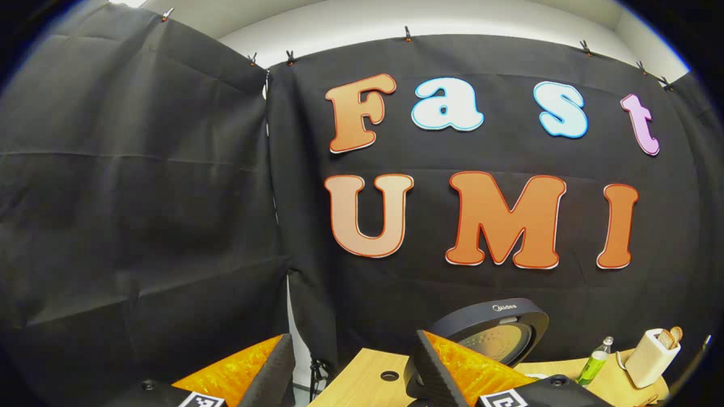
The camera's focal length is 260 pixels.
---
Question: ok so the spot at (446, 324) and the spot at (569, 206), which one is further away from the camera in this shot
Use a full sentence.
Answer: Ranking the spot at (446, 324) and the spot at (569, 206) by depth, the farther comes out as the spot at (569, 206).

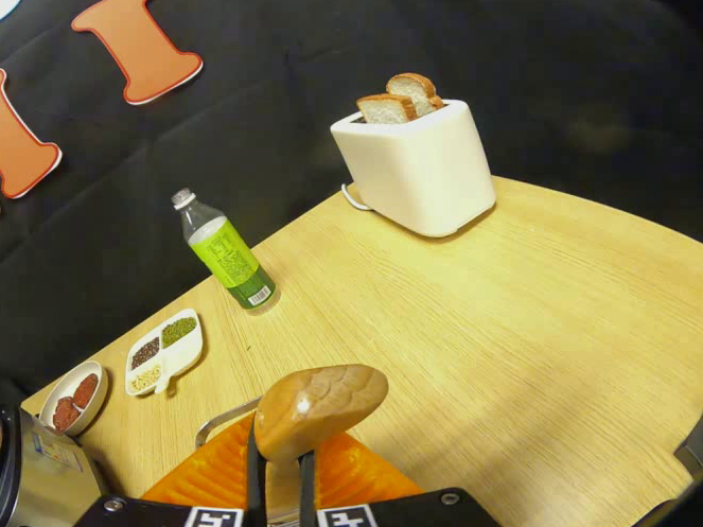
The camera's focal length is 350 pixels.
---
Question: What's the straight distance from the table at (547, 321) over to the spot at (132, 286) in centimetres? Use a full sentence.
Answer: The table at (547, 321) and the spot at (132, 286) sit about 73.2 centimeters from each other.

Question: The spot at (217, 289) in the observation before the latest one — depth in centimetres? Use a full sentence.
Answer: The camera's distance to the spot at (217, 289) in the observation before the latest one comes out to 65.7 centimeters.

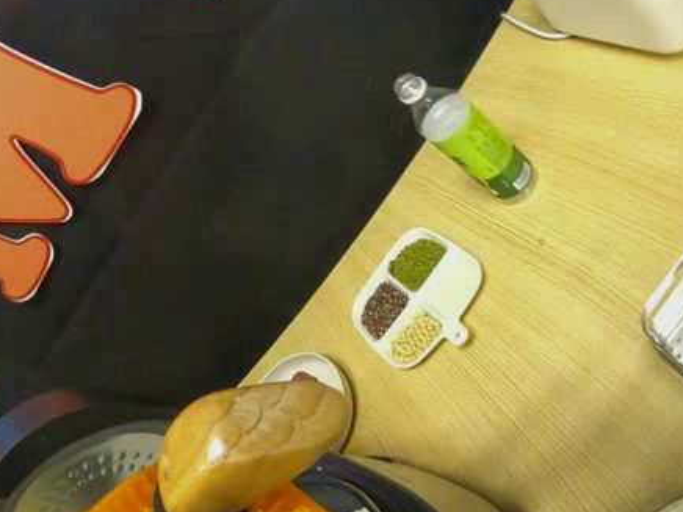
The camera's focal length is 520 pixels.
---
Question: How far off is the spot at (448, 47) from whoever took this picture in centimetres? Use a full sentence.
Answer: From where the picture was taken, the spot at (448, 47) is about 74.1 centimeters away.

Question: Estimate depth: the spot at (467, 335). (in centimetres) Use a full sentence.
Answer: From the lens, the spot at (467, 335) is about 55.1 centimeters away.

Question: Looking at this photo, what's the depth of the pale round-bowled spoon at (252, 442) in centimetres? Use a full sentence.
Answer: The camera sees the pale round-bowled spoon at (252, 442) at a depth of 9.7 centimeters.

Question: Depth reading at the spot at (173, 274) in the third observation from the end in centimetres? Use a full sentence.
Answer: The spot at (173, 274) in the third observation from the end is at a depth of 53.8 centimeters.

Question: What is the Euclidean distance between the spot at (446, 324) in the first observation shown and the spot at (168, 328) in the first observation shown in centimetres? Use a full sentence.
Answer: A string stretched from the spot at (446, 324) in the first observation shown to the spot at (168, 328) in the first observation shown would measure 68.1 centimeters.

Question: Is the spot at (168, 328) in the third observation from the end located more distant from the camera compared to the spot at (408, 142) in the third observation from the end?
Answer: No

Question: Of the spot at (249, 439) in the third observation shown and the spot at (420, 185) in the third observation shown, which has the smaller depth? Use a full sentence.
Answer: The nearer to the camera, of the spot at (249, 439) in the third observation shown and the spot at (420, 185) in the third observation shown, is the spot at (249, 439) in the third observation shown.

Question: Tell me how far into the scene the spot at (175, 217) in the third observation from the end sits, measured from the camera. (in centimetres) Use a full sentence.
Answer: In camera coordinates, the spot at (175, 217) in the third observation from the end has a depth of 58.7 centimeters.

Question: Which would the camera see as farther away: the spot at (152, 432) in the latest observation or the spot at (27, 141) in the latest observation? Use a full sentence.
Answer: Of the spot at (152, 432) in the latest observation and the spot at (27, 141) in the latest observation, the one with the larger depth is the spot at (27, 141) in the latest observation.

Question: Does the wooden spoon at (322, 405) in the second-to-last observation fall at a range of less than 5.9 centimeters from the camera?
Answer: No

